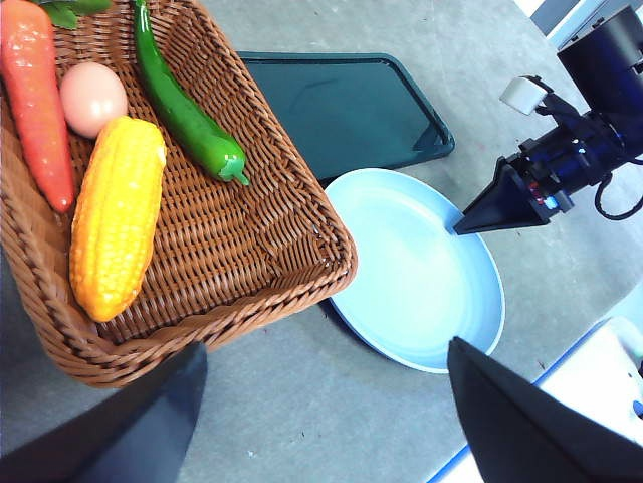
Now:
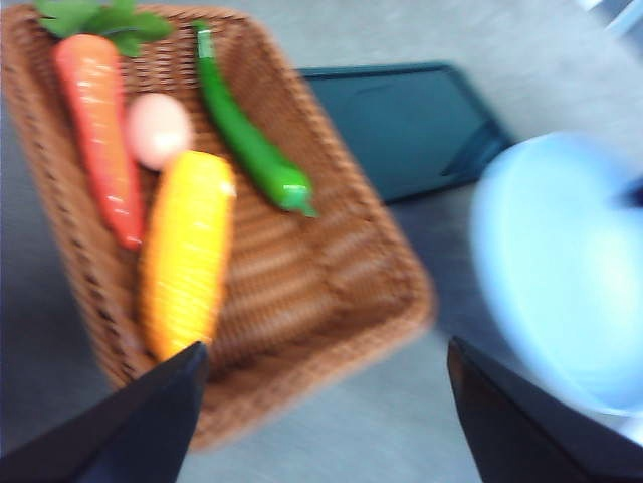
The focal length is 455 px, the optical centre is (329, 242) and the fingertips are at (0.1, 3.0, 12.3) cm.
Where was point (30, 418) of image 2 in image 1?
out of view
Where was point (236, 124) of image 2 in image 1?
[174, 96]
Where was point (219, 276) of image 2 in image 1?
[150, 233]
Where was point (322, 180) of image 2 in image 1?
[258, 152]
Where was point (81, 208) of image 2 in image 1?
[14, 170]
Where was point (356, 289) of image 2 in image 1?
[288, 254]
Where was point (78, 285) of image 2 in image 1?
[6, 235]
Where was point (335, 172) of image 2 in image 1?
[270, 144]
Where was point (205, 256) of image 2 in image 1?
[136, 214]
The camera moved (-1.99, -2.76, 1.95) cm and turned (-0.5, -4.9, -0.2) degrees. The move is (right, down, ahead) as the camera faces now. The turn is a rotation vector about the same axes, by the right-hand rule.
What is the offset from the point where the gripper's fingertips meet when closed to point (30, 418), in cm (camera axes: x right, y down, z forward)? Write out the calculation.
Same point in image 1: out of view, so can't triangulate
Estimated depth: about 24.3 cm
Right of the camera = (x - centre x) * depth / focal length = (30 - 329) * 24.3 / 455 = -16.0 cm
Down from the camera = (y - centre y) * depth / focal length = (418 - 242) * 24.3 / 455 = 9.4 cm
Offset = (right, down, depth) - fingertips = (-16.0, 9.4, 24.3) - (0.1, 3.0, 12.3) = (-16.1, 6.4, 12.0) cm
Would the fingertips close on that exact spot? no
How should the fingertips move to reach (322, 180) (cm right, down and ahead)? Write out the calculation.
Same point in image 1: (258, 152)
Lens distortion: small
Corrected for the turn = (258, 152) rotated by (0.5, 4.9, 0.2) degrees = (298, 149)
Parallax in y = 149 - 180 = -31 px
Pixels from centre = 149 - 242 = -93 px
Depth = (focal length * move down - pixels from centre * move ahead) / parallax = (455 * (-2.76) - (-93) * 1.95) / (-31) = (-1255.8 - (-181.35)) / (-31) = -1074.45 / (-31) = 34.7 cm
Right of the camera = (x - centre x) * depth / focal length = (322 - 329) * 34.7 / 455 = -0.5 cm
Down from the camera = (y - centre y) * depth / focal length = (180 - 242) * 34.7 / 455 = -4.7 cm
Offset = (right, down, depth) - fingertips = (-0.5, -4.7, 34.7) - (0.1, 3.0, 12.3) = (-0.6, -7.7, 22.4) cm
Would the fingertips close on that exact spot? no
